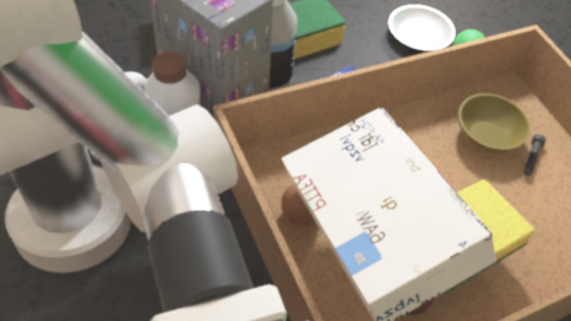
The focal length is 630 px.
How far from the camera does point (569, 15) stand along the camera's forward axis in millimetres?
857

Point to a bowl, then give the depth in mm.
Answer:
[493,123], 710 mm

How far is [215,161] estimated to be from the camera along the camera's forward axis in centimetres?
50.5

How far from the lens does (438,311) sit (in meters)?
0.57

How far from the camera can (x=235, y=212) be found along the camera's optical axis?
627 millimetres

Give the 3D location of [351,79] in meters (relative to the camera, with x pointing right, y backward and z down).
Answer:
(0.069, -0.651, -0.085)

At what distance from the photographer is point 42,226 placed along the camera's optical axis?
1.842 feet

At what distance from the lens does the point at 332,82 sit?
64.4 centimetres

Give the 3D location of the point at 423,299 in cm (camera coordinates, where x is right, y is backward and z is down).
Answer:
(10.2, -45.6, 10.3)

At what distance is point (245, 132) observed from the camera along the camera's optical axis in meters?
0.65

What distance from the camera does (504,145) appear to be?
2.261 ft

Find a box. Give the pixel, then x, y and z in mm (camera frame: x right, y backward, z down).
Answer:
[213,27], at (-62, -560, -117)
